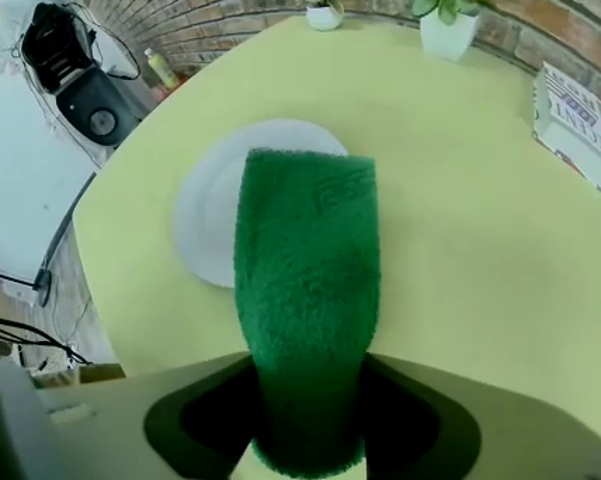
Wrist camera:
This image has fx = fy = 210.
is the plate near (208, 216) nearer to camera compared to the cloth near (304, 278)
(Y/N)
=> N
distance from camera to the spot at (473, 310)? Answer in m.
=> 0.107
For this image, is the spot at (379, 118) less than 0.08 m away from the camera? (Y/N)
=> N
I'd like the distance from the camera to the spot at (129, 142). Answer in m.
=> 0.282
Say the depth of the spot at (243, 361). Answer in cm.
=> 7.4
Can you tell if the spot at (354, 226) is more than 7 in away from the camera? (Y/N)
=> N
